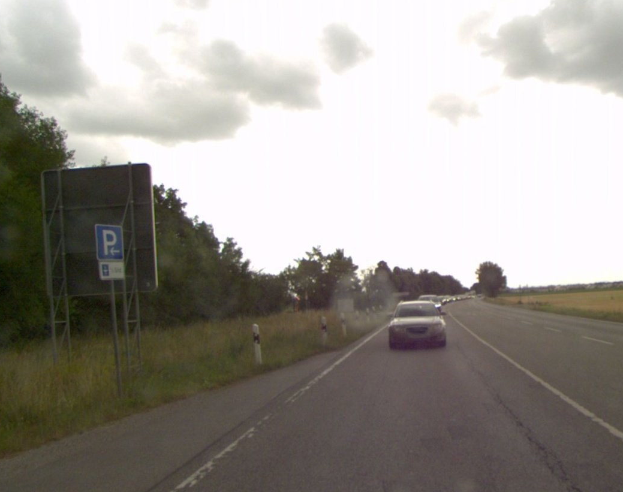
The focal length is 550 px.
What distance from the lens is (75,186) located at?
13919mm

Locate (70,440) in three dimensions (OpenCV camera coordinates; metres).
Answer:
(-3.11, 2.64, 7.86)

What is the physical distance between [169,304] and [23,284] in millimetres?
9807

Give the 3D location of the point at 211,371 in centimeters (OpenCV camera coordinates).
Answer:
(-225, 309, 1370)

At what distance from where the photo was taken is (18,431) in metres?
8.39

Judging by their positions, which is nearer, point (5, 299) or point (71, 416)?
point (71, 416)

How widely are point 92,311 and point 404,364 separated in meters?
17.3

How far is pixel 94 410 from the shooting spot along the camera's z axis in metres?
9.49

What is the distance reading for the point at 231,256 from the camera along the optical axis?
37624 mm

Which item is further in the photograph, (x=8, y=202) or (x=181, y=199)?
(x=181, y=199)

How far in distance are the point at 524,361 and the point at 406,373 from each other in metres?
3.17

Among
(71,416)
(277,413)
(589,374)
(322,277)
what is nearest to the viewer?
(277,413)

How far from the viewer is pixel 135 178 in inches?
535

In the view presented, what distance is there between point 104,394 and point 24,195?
432 inches

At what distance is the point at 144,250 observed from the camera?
527 inches

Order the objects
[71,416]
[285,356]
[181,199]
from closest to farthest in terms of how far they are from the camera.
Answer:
[71,416]
[285,356]
[181,199]

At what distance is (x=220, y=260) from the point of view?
37.0m

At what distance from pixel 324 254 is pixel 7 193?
198 ft

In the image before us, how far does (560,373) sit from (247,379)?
22.0 ft

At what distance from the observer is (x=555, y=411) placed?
22.6 feet

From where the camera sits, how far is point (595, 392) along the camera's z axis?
8.10 m

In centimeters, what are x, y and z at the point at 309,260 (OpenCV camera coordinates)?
(57, 235, 7934)

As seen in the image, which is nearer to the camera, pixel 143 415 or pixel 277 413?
pixel 277 413
